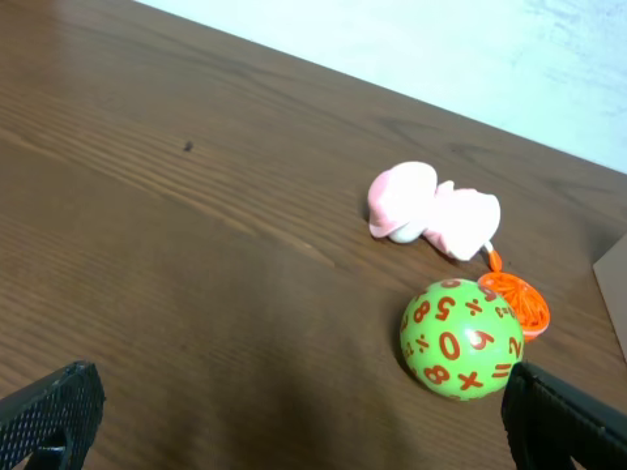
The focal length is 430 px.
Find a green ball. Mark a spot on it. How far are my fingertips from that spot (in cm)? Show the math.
Where the fingertips would meet: at (290, 385), depth: about 9.5 cm
Green ball: at (463, 344), depth: about 21.2 cm
Forward = object depth - fingertip depth = 21.2 - 9.5 = 11.7 cm
Right of the fingertips: about 8.5 cm
Down from the fingertips: about 2.1 cm
Straight-line distance = sqrt(forward^2 + right^2 + down^2) = sqrt(11.7^2 + 8.5^2 + 2.1^2) = 14.6 cm
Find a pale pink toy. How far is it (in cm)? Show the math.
Pixel: (447, 214)
Edge pixels: (370, 192), (496, 226)
Size in the image = sqrt((496 - 370)^2 + (226 - 192)^2) = 131 px
Physical size: about 10.1 cm
Distance = focal length * physical size / size in the image = 430 * 10.1 / 131 = 33.2 cm
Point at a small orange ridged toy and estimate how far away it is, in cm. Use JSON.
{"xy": [529, 308], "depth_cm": 28.3}
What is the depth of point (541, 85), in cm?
51.0
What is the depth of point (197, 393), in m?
0.220
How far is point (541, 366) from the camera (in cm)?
28.4
